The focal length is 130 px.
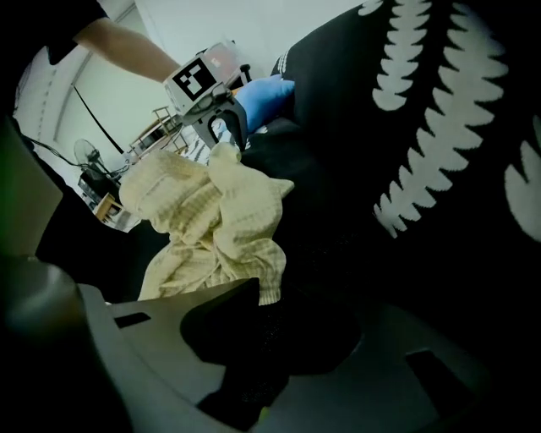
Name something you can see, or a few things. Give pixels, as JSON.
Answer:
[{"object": "shorts", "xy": [211, 221]}]

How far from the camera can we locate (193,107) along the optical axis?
0.157m

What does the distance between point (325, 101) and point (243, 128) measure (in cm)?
16.5

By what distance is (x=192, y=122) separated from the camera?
0.175 m

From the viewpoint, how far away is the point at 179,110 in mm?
140

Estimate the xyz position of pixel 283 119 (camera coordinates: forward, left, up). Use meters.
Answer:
(0.352, -0.040, 0.309)

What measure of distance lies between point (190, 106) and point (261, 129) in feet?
0.823

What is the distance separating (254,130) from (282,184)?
0.299 meters

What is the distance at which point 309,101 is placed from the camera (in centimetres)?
22.1

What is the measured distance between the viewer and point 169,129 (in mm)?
1180

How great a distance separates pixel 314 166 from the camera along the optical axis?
0.209 m

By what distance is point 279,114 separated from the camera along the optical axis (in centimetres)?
38.7

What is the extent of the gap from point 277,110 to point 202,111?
0.296 m

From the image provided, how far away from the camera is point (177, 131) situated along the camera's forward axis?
1255 mm

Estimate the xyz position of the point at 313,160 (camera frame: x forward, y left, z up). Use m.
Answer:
(0.219, -0.077, 0.103)
